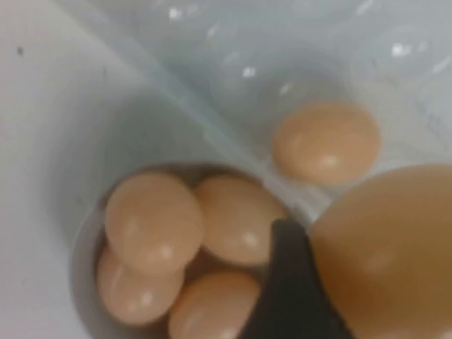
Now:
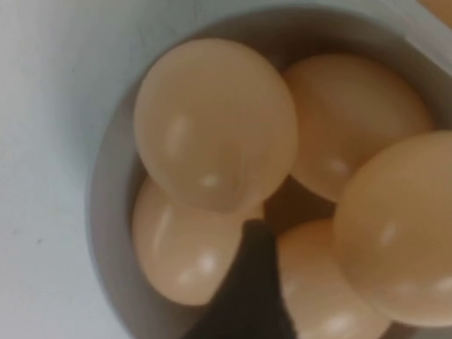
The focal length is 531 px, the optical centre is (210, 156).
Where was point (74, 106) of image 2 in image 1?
[61, 203]
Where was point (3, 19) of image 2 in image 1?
[12, 139]
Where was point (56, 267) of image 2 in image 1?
[41, 319]
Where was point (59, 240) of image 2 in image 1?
[44, 299]
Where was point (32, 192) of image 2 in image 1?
[25, 263]
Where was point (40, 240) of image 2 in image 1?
[29, 299]
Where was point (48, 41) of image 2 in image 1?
[45, 156]
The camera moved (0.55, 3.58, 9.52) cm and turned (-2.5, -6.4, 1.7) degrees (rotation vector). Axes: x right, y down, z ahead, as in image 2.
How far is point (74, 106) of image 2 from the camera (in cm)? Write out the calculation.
In image 1: (61, 203)
Lens distortion: small
With the camera's turn undone = (61, 203) rotated by (2.5, 6.4, -1.7) degrees = (125, 182)
Shift in y = 182 - 106 = 76 px
Pixels from centre = 182 - 156 = 26 px
Depth = (focal length * move down - pixels from centre * move ahead) / shift = (531 * 3.58 - 26 * 9.52) / 76 = (1900.98 - 247.52) / 76 = 1653.46 / 76 = 21.8 cm
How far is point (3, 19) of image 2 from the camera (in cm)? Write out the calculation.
In image 1: (12, 139)
Lens distortion: small
With the camera's turn undone = (12, 139) rotated by (2.5, 6.4, -1.7) degrees = (76, 122)
Shift in y = 122 - 19 = 103 px
Pixels from centre = 122 - 156 = -34 px
Depth = (focal length * move down - pixels from centre * move ahead) / shift = (531 * 3.58 - (-34) * 9.52) / 103 = (1900.98 - (-323.68)) / 103 = 2224.66 / 103 = 21.6 cm
